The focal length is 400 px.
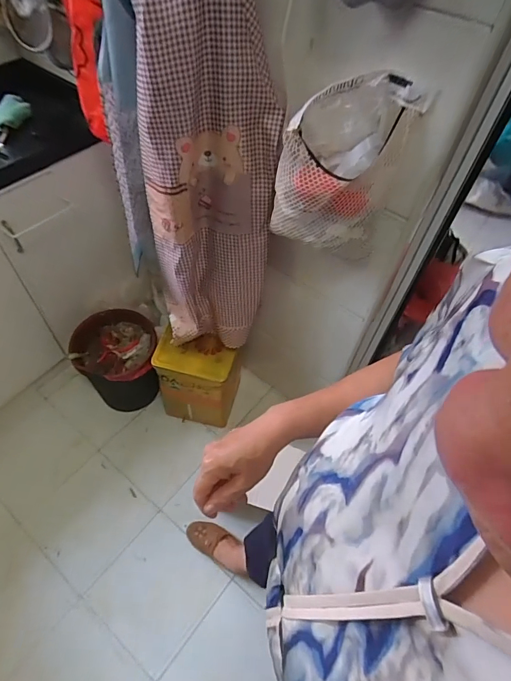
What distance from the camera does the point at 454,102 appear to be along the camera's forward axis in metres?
0.634

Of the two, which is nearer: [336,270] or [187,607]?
[336,270]

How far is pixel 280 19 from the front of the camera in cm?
64.5

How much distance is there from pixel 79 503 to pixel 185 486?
1.088ft

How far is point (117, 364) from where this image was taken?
1285mm

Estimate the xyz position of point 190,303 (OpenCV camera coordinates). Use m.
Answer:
(-0.173, -0.098, 1.072)

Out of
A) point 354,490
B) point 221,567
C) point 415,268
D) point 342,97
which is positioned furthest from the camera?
point 221,567

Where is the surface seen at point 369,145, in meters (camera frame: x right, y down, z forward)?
(0.178, -0.305, 0.631)

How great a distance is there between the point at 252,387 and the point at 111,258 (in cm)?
64.4

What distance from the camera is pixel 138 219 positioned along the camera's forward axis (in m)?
0.977

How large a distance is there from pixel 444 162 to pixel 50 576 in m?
1.424

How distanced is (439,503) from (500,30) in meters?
0.683

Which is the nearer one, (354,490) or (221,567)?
(354,490)

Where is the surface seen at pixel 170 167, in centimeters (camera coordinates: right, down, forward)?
(-16.5, -33.6, 78.3)

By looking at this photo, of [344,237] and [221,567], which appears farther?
[221,567]

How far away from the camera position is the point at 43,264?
1147mm

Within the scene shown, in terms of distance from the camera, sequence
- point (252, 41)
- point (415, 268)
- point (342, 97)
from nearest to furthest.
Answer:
point (342, 97)
point (252, 41)
point (415, 268)

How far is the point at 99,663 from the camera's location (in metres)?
1.030

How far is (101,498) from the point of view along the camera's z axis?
1.266 m

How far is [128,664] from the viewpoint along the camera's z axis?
103.0 cm

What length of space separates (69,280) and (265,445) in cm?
100.9

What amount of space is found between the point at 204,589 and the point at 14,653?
0.497m

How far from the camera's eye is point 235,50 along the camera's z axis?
27.70 inches
